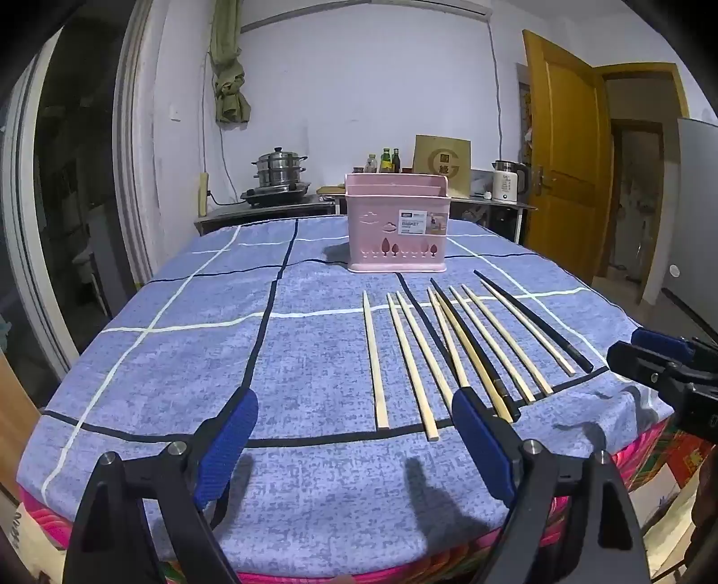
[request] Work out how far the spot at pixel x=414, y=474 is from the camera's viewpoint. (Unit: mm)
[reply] 132 mm
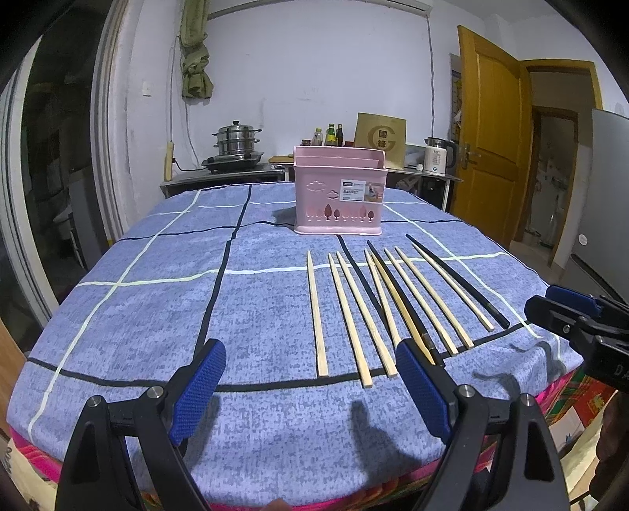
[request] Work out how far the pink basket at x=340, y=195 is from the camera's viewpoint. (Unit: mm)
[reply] 356 mm
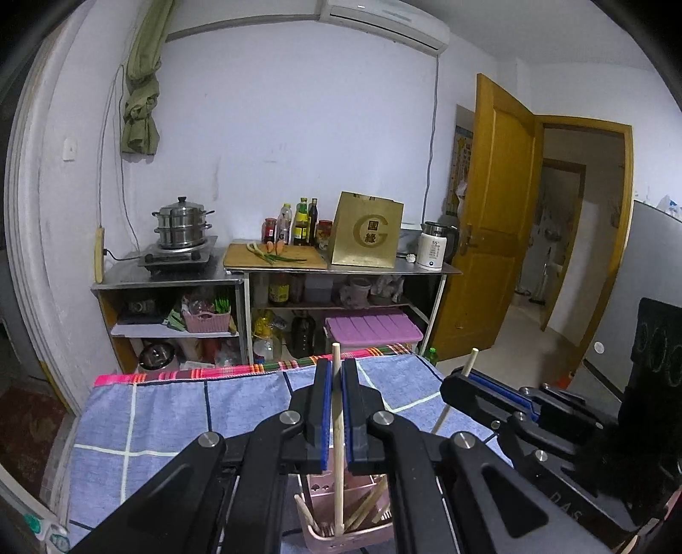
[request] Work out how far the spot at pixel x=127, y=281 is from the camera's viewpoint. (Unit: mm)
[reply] 845 mm
